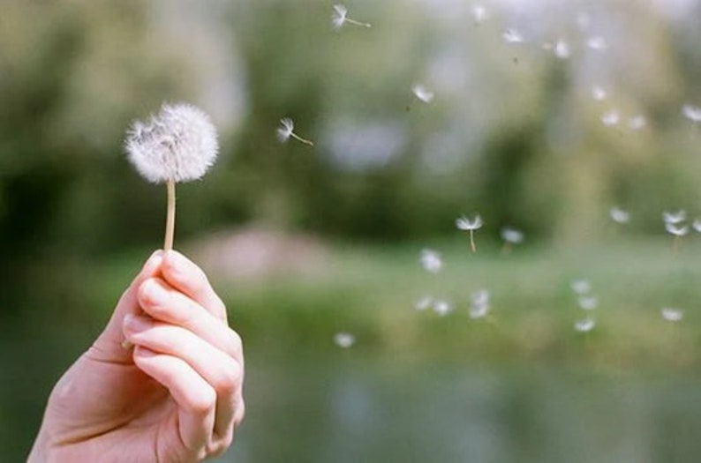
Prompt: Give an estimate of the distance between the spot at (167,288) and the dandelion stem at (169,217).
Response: 37 millimeters

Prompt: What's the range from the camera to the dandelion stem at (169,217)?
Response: 708 millimeters

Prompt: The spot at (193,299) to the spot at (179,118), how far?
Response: 127 millimeters

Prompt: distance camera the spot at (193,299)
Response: 727 millimeters

